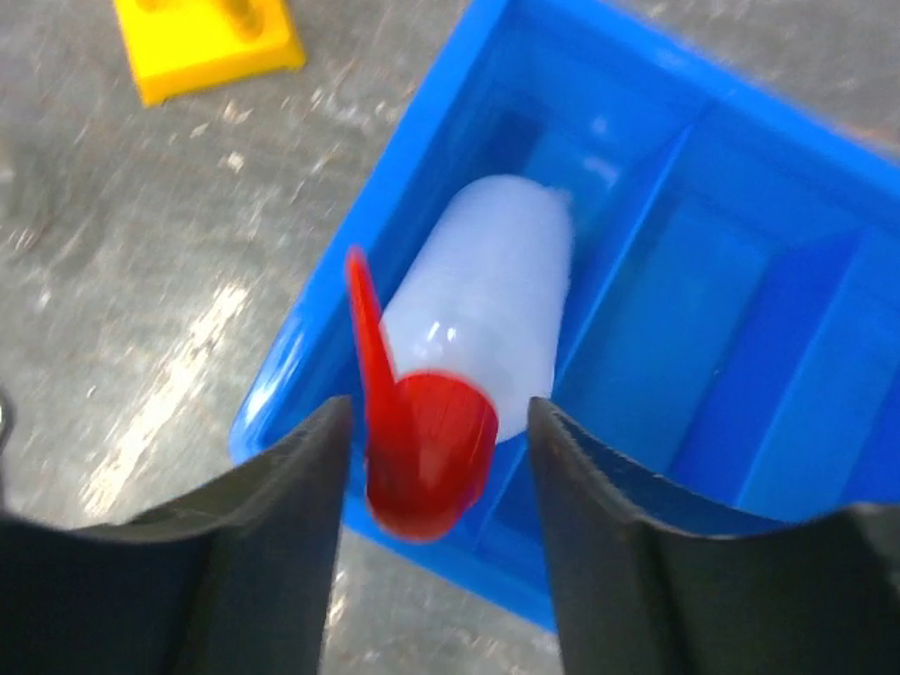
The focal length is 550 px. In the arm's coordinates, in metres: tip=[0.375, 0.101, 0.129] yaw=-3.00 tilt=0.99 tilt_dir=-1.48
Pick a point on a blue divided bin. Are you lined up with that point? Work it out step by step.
Blue divided bin: pixel (729, 343)
Spot straight below the gripper: (440, 415)
Offset right in the image ≈ 0.148 m
Offset up in the image ≈ 0.031 m
Image right, in the arm's axes = (cos(yaw), sin(yaw)) = (cos(-3.00), sin(-3.00)) = (-0.990, -0.141)
Image up, in the arm's axes = (-sin(yaw), cos(yaw)) = (0.141, -0.990)
Move = offset right · image right + offset up · image up = 0.148 · (-0.990, -0.141) + 0.031 · (0.141, -0.990) = (-0.142, -0.052) m
New position = tip + move = (0.375, 0.101) + (-0.142, -0.052) = (0.233, 0.049) m
Distance to move = √((-0.142)² + (-0.052)²) = 0.151 m
Lined up (within 0.02 m)? 0.151 ≥ 0.02, so no
